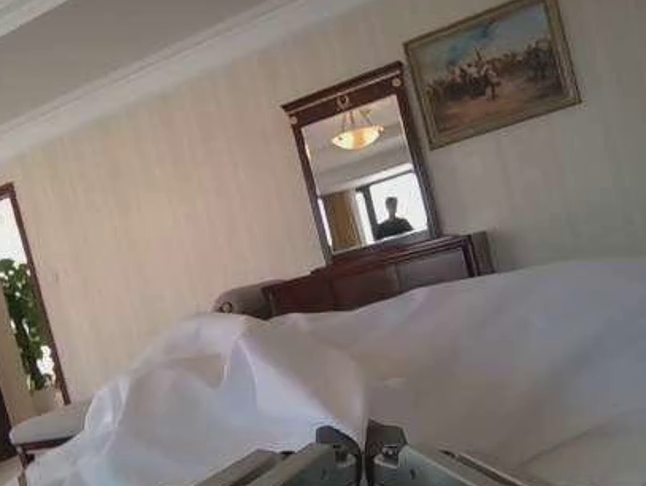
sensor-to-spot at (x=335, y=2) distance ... 3.7 m
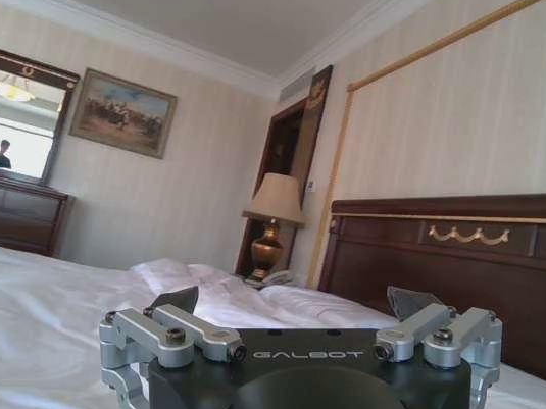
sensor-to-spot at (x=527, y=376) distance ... 1.0 m
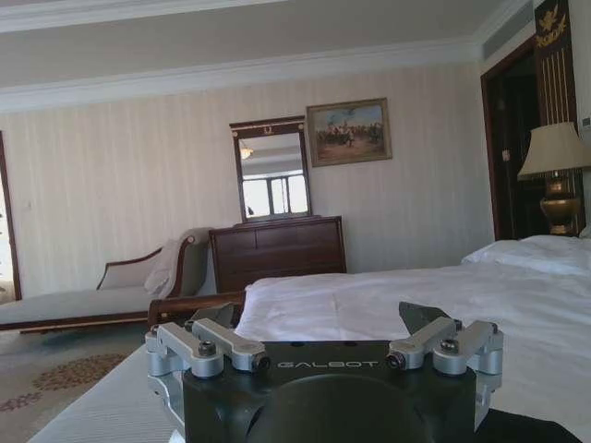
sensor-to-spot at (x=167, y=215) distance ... 3.7 m
